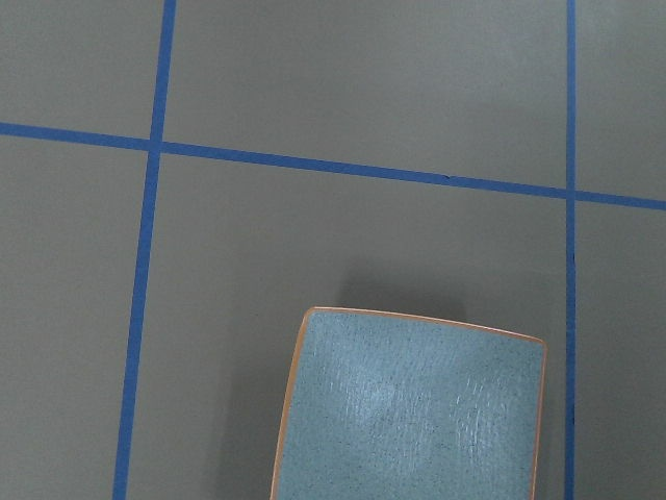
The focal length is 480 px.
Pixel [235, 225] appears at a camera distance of 0.425 m.
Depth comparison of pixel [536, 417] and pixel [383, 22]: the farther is pixel [383, 22].
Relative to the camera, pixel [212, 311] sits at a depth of 0.415 m.
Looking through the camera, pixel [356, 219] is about 0.448 m away.
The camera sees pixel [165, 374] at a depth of 0.403 m.
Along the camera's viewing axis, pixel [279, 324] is 0.425 m out.
